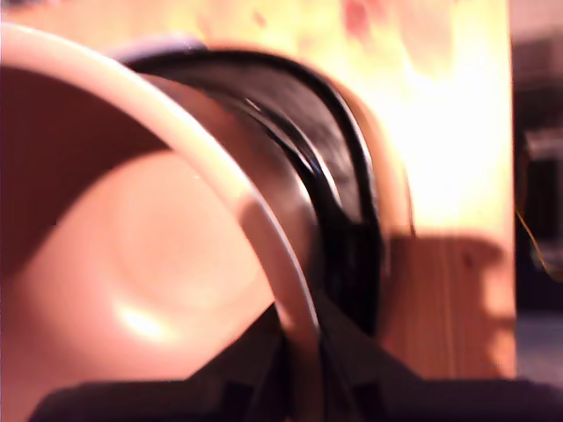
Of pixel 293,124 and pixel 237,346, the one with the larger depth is pixel 293,124.
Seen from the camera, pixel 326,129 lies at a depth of 19 cm.
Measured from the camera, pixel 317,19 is 36 cm away.
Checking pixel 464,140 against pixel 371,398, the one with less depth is pixel 371,398.
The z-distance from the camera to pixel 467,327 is 34 cm.
